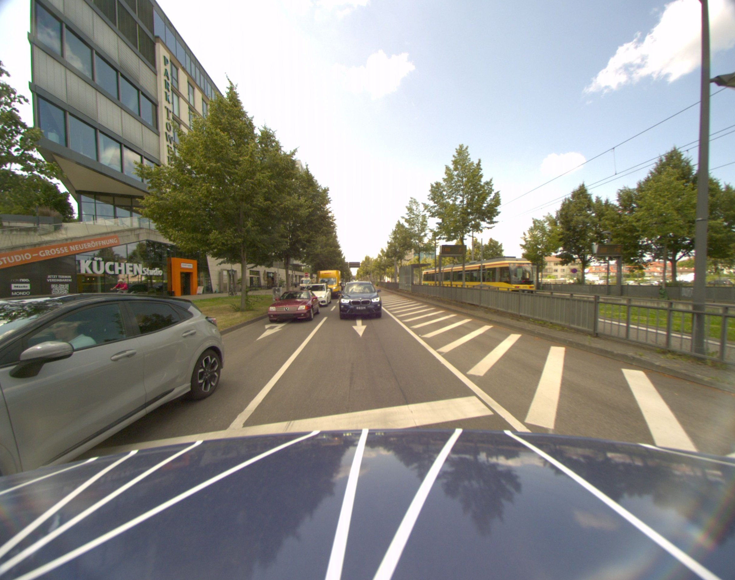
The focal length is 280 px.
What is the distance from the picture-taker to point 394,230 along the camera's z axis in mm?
34294

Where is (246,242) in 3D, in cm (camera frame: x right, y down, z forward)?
(-623, -242, 1423)

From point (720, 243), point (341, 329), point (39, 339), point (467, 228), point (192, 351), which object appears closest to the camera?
point (39, 339)

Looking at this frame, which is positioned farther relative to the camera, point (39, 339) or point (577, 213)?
point (577, 213)

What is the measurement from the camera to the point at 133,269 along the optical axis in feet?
77.0

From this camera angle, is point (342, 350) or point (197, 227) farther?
point (197, 227)

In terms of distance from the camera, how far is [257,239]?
14682mm

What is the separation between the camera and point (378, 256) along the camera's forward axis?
65.1 metres

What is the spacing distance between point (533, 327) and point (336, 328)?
6407 millimetres

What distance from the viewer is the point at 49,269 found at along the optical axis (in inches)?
687

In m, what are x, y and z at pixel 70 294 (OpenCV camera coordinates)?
(-20.12, 0.31, 18.61)

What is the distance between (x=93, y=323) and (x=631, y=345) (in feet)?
29.8

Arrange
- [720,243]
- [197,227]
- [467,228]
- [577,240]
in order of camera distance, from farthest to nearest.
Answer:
[577,240] → [720,243] → [467,228] → [197,227]

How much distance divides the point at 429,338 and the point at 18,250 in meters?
23.6

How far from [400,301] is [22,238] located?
2568cm

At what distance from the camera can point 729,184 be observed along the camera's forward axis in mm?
24192

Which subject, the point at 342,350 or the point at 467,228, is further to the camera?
the point at 467,228

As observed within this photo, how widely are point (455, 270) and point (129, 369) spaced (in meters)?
33.3

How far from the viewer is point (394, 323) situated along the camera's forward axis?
10.8 metres

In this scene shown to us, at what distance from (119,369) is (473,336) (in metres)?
7.81

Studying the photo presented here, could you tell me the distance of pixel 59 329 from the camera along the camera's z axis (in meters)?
2.29

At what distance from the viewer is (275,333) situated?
9700 mm

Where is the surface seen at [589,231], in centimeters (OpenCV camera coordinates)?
(2627, -695, 3301)
